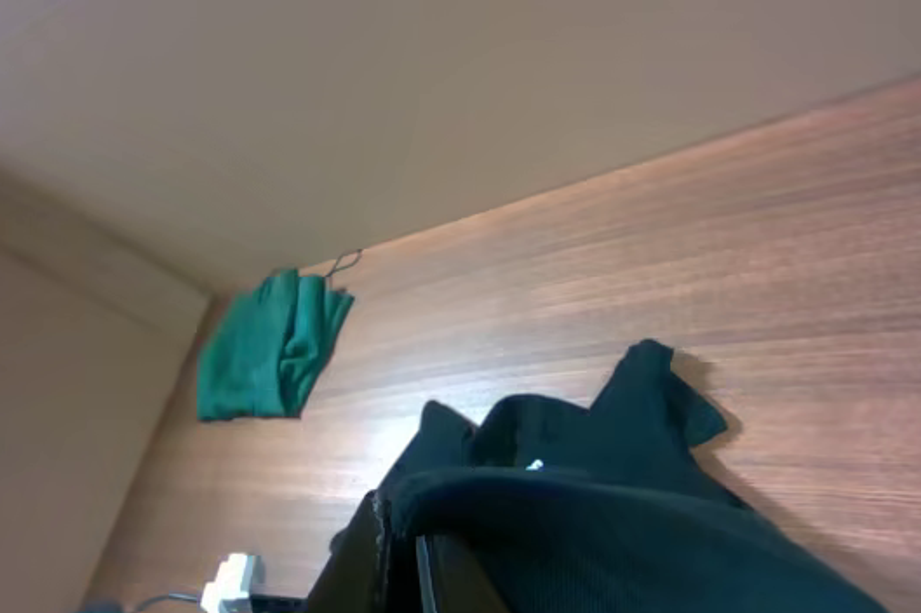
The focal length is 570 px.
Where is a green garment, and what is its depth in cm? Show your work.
Pixel: (267, 354)
Edges: (232, 416), (308, 276)
Size in the image = √((308 − 232)² + (416 − 276)²) = 159 px
Physical size ≈ 23.5 cm
Depth = focal length × physical size ÷ size in the image = 570 × 23.5 ÷ 159 = 84.2 cm
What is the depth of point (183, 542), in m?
0.790
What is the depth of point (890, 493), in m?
0.350
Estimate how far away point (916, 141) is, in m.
0.442
